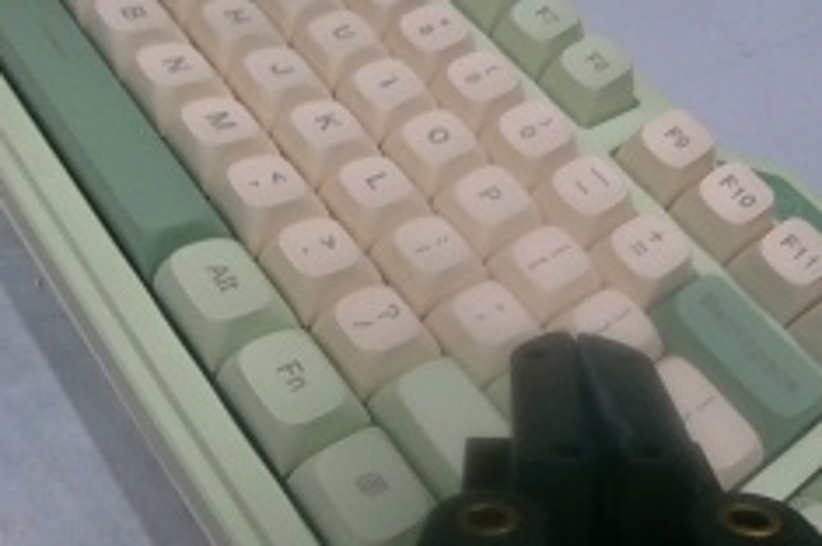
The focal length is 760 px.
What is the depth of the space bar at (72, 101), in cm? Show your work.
True size ≈ 1.7 cm
Opposite edges: (40, 123), (113, 74)
Size in the image = sqrt((113 - 40)^2 + (123 - 74)^2) = 88 px
Depth = focal length * true size / size in the image = 760 * 1.7 / 88 = 14.7 cm
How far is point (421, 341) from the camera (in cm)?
13.6
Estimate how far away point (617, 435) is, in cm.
8.4
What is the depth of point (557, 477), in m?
0.081
